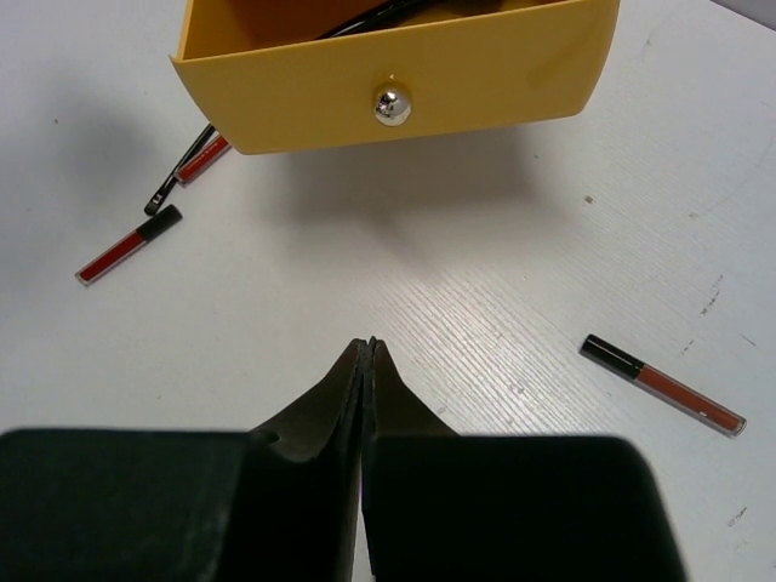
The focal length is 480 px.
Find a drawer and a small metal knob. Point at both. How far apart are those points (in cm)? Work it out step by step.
Drawer: at (473, 63), depth ≈ 24.2 cm
Small metal knob: at (394, 102), depth ≈ 25.1 cm
Difference across the image ≈ 4.3 cm
Depth difference = 25.1 - 24.2 = 0.9 cm
Straight-line distance = √(difference across the image² + depth difference²) = √(4.3² + 0.9²) = 4.4 cm
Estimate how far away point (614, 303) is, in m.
0.335
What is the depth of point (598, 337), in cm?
32.0
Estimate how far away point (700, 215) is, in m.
0.346
